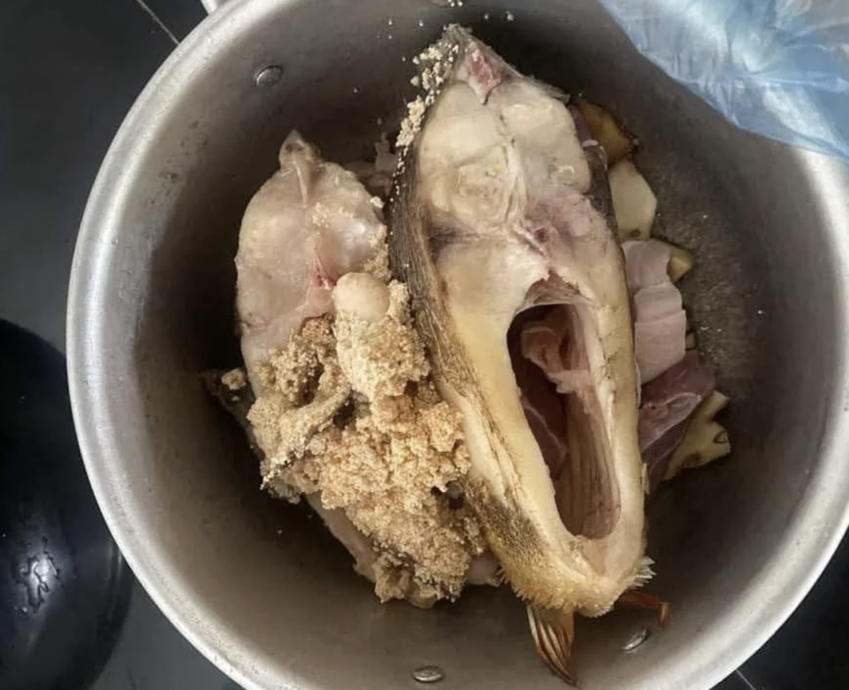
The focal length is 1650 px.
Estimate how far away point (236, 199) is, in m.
0.52
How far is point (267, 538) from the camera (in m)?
0.51
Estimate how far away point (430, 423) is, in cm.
46.4
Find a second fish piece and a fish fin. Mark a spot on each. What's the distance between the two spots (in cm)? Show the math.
Second fish piece: pixel (527, 326), depth ≈ 48.8 cm
Fish fin: pixel (554, 639), depth ≈ 48.4 cm
Gap in the image plane ≈ 9.2 cm
Depth gap = 48.8 - 48.4 = 0.4 cm
Straight-line distance = √(gap in the image plane² + depth gap²) = √(9.2² + 0.4²) = 9.2 cm
